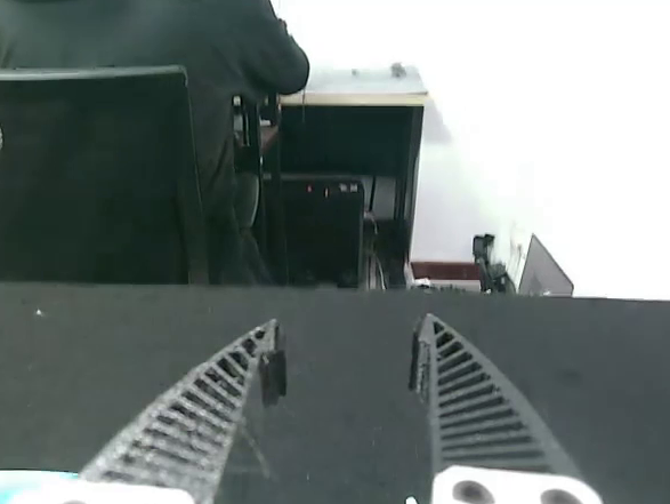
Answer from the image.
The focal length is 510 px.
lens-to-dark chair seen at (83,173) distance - 66.6 cm
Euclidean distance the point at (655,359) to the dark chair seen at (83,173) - 65.4 cm
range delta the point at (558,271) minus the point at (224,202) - 33.7 cm
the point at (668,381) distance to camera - 35.9 cm
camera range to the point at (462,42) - 140.4 cm
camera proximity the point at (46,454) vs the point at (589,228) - the point at (46,454)
